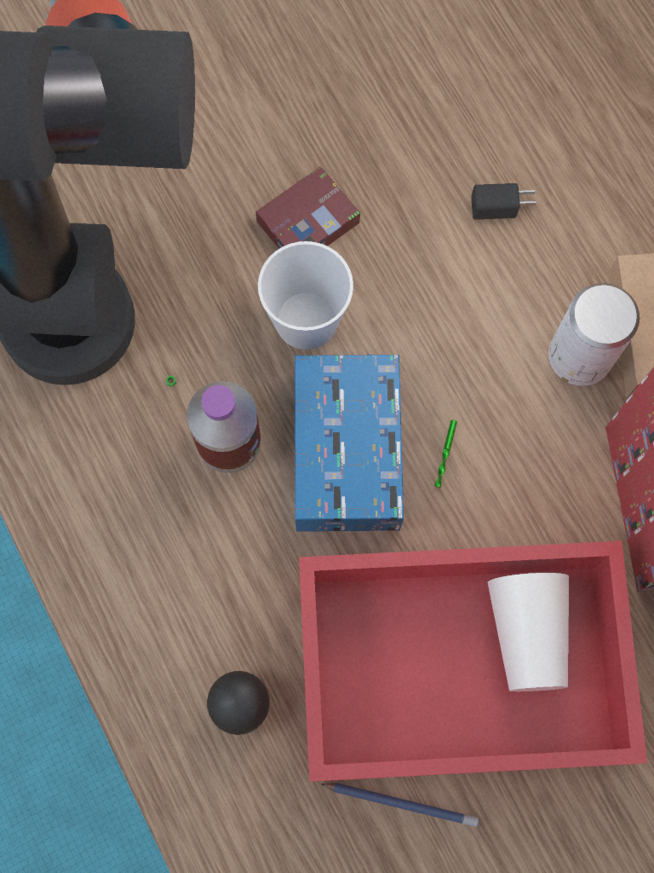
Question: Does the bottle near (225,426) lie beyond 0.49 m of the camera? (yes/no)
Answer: yes

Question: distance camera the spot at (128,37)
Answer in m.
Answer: 0.97 m

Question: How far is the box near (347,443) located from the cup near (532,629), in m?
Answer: 0.25 m

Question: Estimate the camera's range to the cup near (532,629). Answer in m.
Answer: 1.16 m

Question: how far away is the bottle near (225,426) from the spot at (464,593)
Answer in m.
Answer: 0.29 m

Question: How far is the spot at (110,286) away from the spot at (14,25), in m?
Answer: 0.38 m

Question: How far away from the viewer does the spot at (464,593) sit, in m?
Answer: 1.24 m

